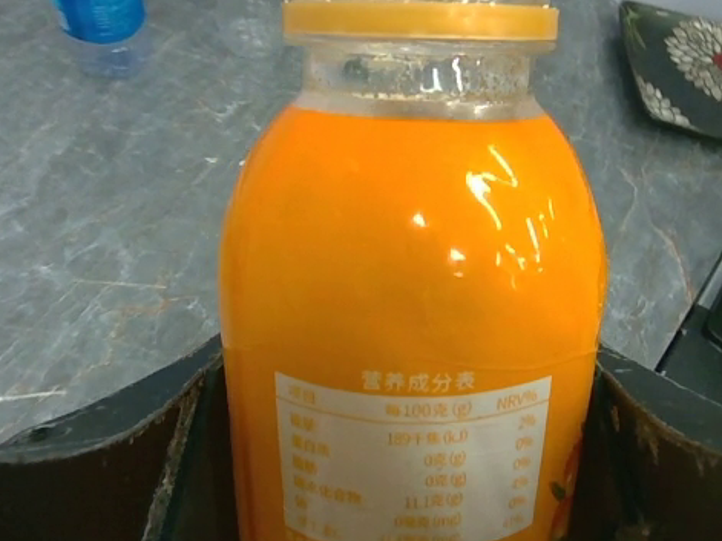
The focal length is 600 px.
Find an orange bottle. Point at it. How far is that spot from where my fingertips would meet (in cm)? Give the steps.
Where the fingertips would meet: at (407, 319), depth ≈ 14.9 cm
Orange bottle: at (413, 275), depth ≈ 7.5 cm
Forward = object depth − fingertip depth = 7.5 − 14.9 = -7.4 cm
Right of the fingertips ≈ 0.2 cm
Down from the fingertips ≈ -1.5 cm
Straight-line distance = √(forward² + right² + down²) = √((-7.4)² + 0.2² + (-1.5)²) = 7.6 cm
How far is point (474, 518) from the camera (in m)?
0.085
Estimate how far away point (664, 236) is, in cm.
54.0
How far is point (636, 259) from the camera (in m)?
0.519
